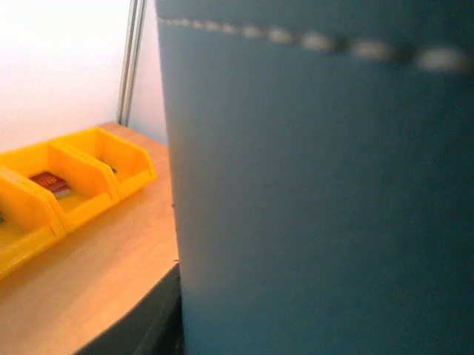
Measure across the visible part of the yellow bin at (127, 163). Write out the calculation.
Physical size ≈ 18.3 cm
Opposite edges: (83, 130), (145, 184)
Size in the image = sqrt((145 - 83)^2 + (184 - 130)^2) = 82 px
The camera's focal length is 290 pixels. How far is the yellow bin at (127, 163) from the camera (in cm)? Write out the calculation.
Distance from the camera = focal length * physical size / size in the image = 290 * 18.3 / 82 = 64.7 cm
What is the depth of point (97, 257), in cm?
45.6
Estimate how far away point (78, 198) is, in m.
0.549
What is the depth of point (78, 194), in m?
0.557
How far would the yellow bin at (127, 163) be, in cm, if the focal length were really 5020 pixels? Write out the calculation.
Distance from the camera = focal length * physical size / size in the image = 5020 * 18.3 / 82 = 1120.3 cm
